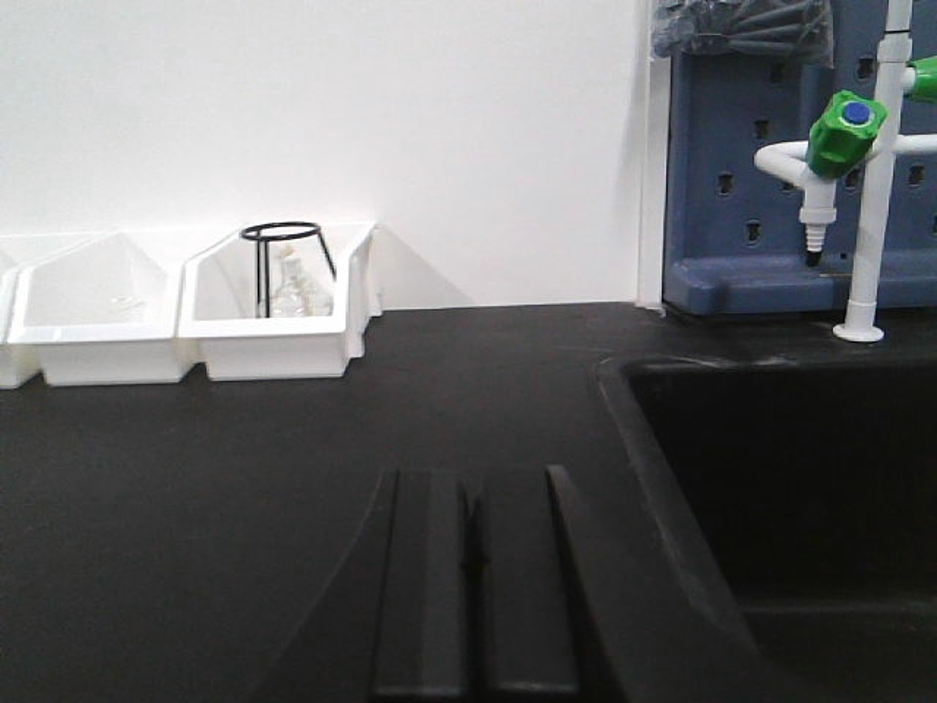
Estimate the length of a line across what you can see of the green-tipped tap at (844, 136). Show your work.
True size ≈ 3.8 cm
Endpoints: (817, 120), (867, 150)
Size in pixels = √((867 − 817)² + (150 − 120)²) = 58 px
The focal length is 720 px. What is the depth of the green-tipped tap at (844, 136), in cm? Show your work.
Depth = focal length × true size ÷ size in pixels = 720 × 3.8 ÷ 58 = 47.2 cm
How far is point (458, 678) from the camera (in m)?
0.07
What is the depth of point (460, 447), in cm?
55.0
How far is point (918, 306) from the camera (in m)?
0.76
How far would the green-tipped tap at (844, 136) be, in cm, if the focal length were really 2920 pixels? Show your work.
Depth = focal length × true size ÷ size in pixels = 2920 × 3.8 ÷ 58 = 191.3 cm
